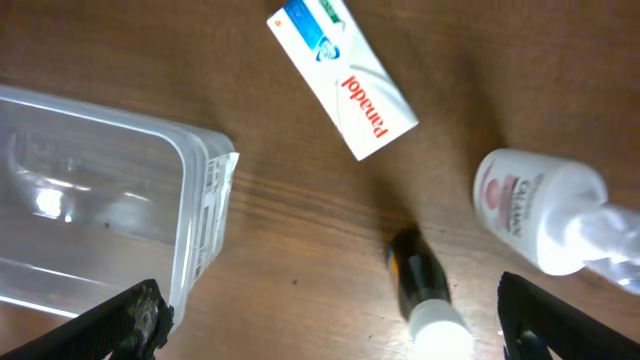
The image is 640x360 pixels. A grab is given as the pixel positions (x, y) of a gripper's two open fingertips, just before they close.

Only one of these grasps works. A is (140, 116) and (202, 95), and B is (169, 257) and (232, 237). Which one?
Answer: B

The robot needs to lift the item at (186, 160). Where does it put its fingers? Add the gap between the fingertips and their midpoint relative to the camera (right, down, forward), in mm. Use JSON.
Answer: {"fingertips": [[168, 228], [242, 188]], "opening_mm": 61, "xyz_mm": [-75, 20, 216]}

